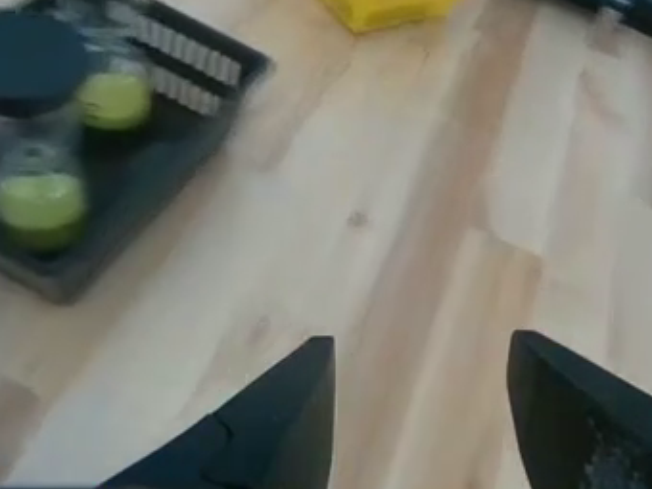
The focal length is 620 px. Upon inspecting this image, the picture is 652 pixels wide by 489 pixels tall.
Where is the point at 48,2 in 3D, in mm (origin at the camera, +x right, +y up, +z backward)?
(-131, 115, -304)

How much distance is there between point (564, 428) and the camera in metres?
0.080

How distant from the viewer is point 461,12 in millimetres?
473

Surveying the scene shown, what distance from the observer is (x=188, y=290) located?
28.6cm

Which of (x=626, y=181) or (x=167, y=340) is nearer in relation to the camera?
(x=167, y=340)

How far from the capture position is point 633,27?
1.684 ft

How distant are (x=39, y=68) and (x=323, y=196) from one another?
158mm

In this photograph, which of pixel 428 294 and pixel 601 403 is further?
pixel 428 294

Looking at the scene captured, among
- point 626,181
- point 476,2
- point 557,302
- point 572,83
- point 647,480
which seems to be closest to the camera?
point 647,480

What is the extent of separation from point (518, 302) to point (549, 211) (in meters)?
0.074

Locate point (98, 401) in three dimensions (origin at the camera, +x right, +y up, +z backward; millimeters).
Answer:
(-89, -62, -250)

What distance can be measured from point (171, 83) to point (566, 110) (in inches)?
10.47

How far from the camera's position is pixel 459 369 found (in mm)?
287

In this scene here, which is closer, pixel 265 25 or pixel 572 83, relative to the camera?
pixel 265 25

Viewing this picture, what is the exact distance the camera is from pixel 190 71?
328 millimetres

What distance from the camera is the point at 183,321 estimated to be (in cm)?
27.7

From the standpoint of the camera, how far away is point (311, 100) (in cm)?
37.9

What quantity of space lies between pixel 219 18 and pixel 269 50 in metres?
0.042

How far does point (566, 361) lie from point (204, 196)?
0.253 meters

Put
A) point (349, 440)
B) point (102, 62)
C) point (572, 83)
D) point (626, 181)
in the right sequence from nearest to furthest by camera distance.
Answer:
point (349, 440) < point (102, 62) < point (626, 181) < point (572, 83)

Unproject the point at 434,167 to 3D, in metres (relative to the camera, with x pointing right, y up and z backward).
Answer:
(0.064, 0.045, -0.365)

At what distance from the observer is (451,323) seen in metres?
0.302

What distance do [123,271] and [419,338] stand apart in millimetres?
139
